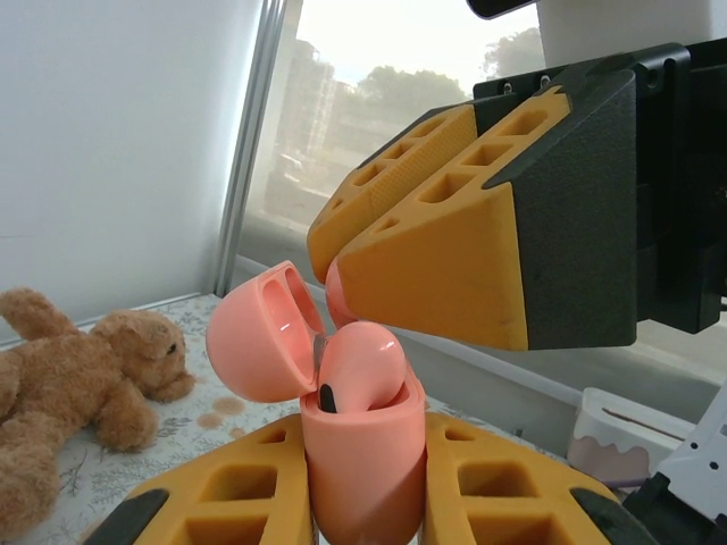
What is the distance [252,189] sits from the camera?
948 mm

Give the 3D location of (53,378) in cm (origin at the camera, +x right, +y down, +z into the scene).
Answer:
(-29.5, 10.3, 42.9)

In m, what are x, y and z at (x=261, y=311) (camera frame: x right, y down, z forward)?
(-0.016, 0.006, 0.073)

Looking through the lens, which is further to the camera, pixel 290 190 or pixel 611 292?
pixel 290 190

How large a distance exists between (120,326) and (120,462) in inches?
5.90

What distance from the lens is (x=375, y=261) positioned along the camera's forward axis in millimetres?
93

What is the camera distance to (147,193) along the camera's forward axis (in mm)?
760

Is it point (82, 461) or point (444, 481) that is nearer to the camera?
point (444, 481)

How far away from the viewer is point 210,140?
0.837 m

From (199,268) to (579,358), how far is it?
0.746 meters

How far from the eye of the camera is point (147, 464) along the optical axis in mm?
450

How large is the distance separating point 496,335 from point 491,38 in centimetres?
77.1

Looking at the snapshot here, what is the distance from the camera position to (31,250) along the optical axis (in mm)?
623

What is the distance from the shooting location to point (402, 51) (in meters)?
0.780

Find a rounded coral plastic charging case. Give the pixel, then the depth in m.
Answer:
(364, 472), 0.068 m

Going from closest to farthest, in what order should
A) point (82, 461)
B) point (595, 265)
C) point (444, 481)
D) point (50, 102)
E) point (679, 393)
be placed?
point (444, 481), point (595, 265), point (82, 461), point (50, 102), point (679, 393)

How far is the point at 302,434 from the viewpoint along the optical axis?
82mm

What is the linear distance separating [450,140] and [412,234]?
0.053 meters
